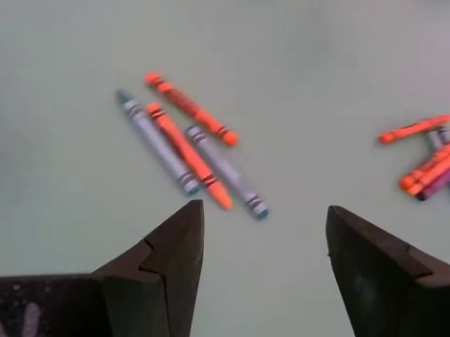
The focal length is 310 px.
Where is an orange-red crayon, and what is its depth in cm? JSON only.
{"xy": [164, 123], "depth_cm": 21.3}
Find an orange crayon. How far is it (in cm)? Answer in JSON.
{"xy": [428, 124], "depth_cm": 29.1}
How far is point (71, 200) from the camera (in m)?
0.182
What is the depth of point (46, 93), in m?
0.201
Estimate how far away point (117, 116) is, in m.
0.211
